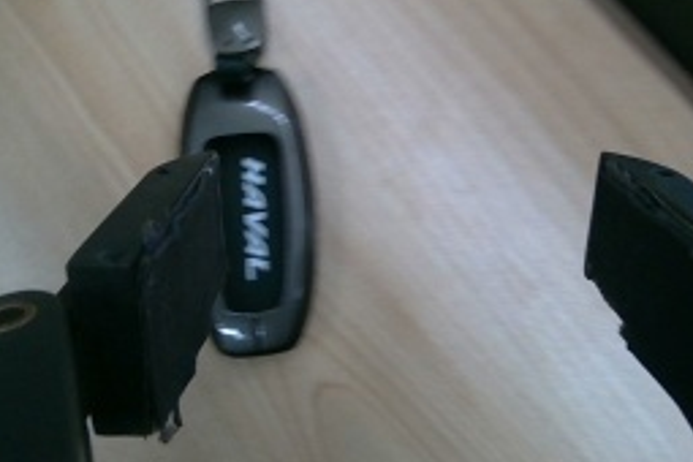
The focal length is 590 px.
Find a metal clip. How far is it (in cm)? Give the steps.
Pixel: (235, 14)
Edge pixels: (207, 15), (262, 10)
Size in the image = sqrt((262 - 207)^2 + (15 - 10)^2) = 55 px
Real size ≈ 1.9 cm
Depth = focal length * real size / size in the image = 590 * 1.9 / 55 = 20.4 cm
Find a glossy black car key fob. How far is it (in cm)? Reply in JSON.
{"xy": [243, 123], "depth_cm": 18.3}
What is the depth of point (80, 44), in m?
0.21
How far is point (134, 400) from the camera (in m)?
0.07
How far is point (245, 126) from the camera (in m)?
0.18
